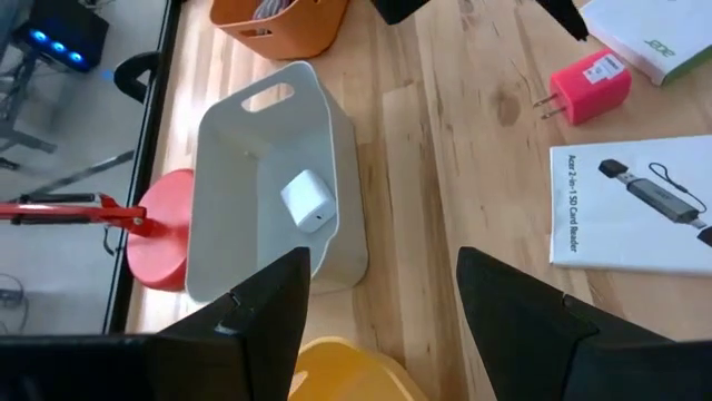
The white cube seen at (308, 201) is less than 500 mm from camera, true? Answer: Yes
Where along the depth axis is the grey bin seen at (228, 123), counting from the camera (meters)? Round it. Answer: 0.37 m
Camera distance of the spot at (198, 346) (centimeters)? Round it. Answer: 5 cm
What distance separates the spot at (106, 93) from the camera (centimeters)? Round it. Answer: 298 cm
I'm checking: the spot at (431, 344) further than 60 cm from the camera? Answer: No
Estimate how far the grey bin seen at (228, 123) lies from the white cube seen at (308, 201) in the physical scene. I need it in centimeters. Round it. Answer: 13 cm
